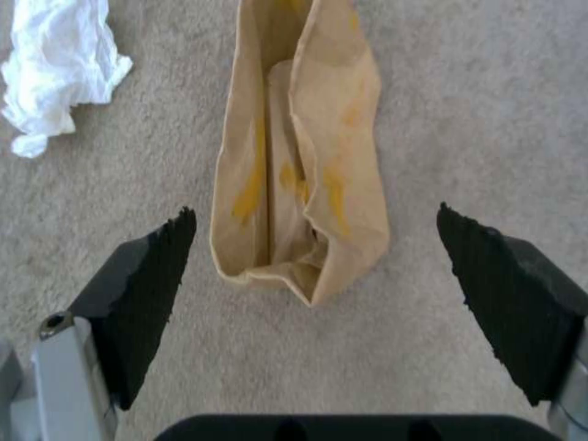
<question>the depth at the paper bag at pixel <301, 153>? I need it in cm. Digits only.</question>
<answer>21.4</answer>
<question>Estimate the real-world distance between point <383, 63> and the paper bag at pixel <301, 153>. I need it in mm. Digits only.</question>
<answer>106</answer>
